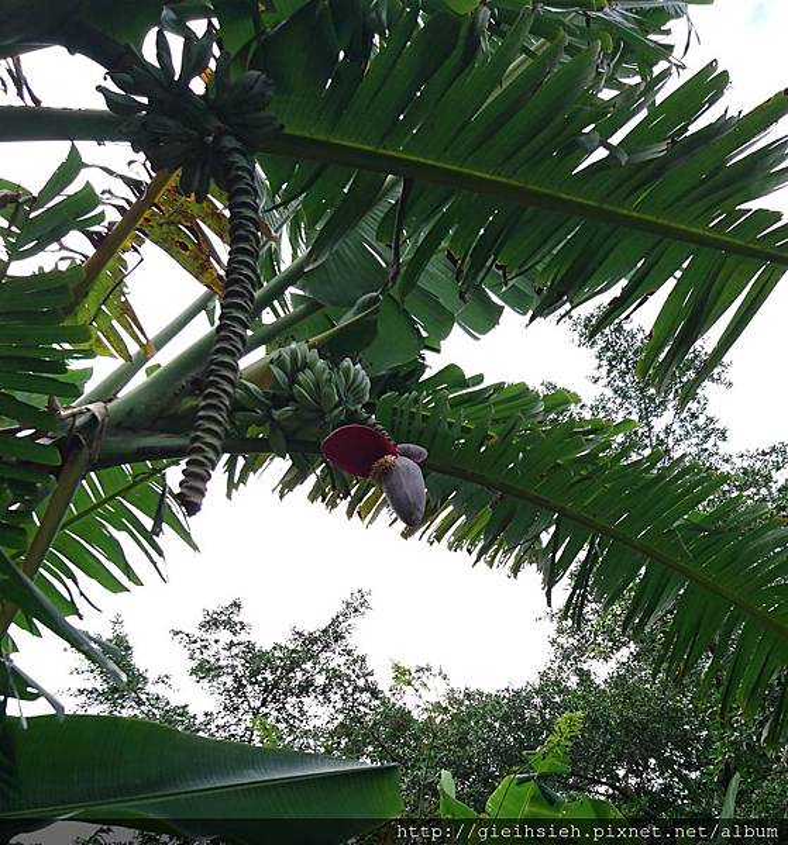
- dist the curved banana stem near (226,327) to the bunch of green bananas near (188,110): 0.58 m
- the bunch of green bananas near (188,110) est. width: 0.38 m
- depth reading for the bunch of green bananas near (188,110): 2.90 m
